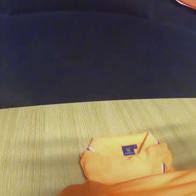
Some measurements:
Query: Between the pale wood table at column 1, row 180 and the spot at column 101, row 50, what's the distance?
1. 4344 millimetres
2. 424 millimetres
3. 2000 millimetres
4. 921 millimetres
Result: 2.
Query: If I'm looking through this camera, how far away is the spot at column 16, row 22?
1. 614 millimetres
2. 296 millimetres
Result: 2.
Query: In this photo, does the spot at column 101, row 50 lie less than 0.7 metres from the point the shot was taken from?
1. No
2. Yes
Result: 2.
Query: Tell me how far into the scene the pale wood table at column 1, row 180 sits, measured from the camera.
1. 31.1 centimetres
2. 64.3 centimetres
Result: 1.
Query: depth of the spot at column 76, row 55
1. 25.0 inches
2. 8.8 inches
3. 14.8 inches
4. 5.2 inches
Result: 3.
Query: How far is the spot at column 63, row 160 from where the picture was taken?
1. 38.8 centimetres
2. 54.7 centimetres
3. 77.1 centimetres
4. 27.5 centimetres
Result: 1.
